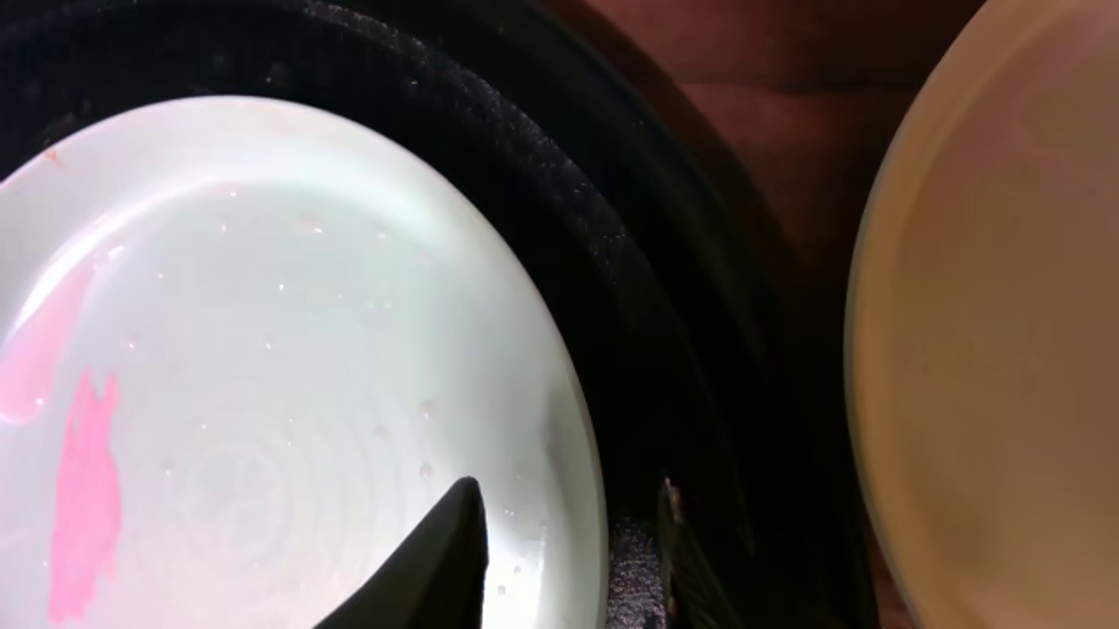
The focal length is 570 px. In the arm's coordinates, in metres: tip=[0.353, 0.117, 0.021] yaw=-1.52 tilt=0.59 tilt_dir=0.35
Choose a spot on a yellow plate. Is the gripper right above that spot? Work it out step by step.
Yellow plate: at (997, 350)
Going straight down, the gripper lands at: (575, 495)
Offset right in the image ≈ 0.082 m
Offset up in the image ≈ 0.029 m
Image right, in the arm's axes = (cos(yaw), sin(yaw)) = (cos(-1.52), sin(-1.52)) = (0.051, -0.999)
Image up, in the arm's axes = (-sin(yaw), cos(yaw)) = (0.999, 0.051)
Move = offset right * image right + offset up * image up = 0.082 * (0.051, -0.999) + 0.029 * (0.999, 0.051) = (0.033, -0.080) m
New position = tip + move = (0.353, 0.117) + (0.033, -0.080) = (0.386, 0.037) m
Length of the move = sqrt(0.033^2 + (-0.080)^2) = 0.087 m
Lined up (within 0.02 m)? 0.087 >= 0.02, so no
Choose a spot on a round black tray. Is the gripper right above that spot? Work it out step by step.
Round black tray: at (681, 315)
Going straight down, the gripper lands at: (575, 495)
Offset right in the image ≈ 0.023 m
Offset up in the image ≈ 0.037 m
Image right, in the arm's axes = (cos(yaw), sin(yaw)) = (cos(-1.52), sin(-1.52)) = (0.051, -0.999)
Image up, in the arm's axes = (-sin(yaw), cos(yaw)) = (0.999, 0.051)
Move = offset right * image right + offset up * image up = 0.023 * (0.051, -0.999) + 0.037 * (0.999, 0.051) = (0.038, -0.021) m
New position = tip + move = (0.353, 0.117) + (0.038, -0.021) = (0.391, 0.096) m
Length of the move = sqrt(0.038^2 + (-0.021)^2) = 0.043 m
Lined up (within 0.02 m)? 0.043 >= 0.02, so no
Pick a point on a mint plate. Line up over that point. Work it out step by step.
Mint plate: at (263, 350)
Going straight down, the gripper lands at: (575, 495)
Offset right in the image ≈ -0.077 m
Offset up in the image ≈ 0.031 m
Image right, in the arm's axes = (cos(yaw), sin(yaw)) = (cos(-1.52), sin(-1.52)) = (0.051, -0.999)
Image up, in the arm's axes = (-sin(yaw), cos(yaw)) = (0.999, 0.051)
Move = offset right * image right + offset up * image up = -0.077 * (0.051, -0.999) + 0.031 * (0.999, 0.051) = (0.027, 0.079) m
New position = tip + move = (0.353, 0.117) + (0.027, 0.079) = (0.380, 0.196) m
Length of the move = sqrt(0.027^2 + 0.079^2) = 0.083 m
Lined up to begin with (within 0.02 m)? 0.083 >= 0.02, so no
